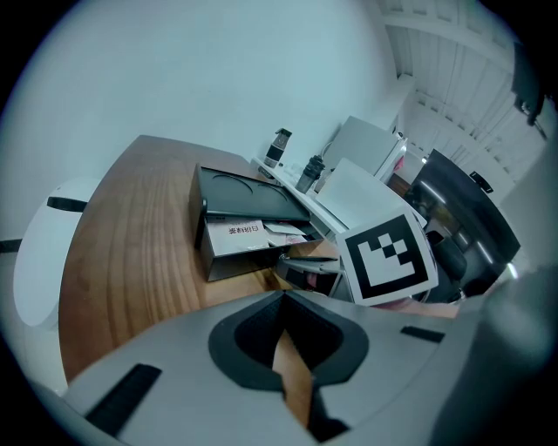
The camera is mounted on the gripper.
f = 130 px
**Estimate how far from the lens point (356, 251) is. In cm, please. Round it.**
about 10 cm

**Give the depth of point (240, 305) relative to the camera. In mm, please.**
about 75 mm

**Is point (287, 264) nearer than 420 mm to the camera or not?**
yes

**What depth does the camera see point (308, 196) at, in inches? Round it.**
about 27 in

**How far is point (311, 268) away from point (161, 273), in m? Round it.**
about 0.18 m

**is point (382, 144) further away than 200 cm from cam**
no

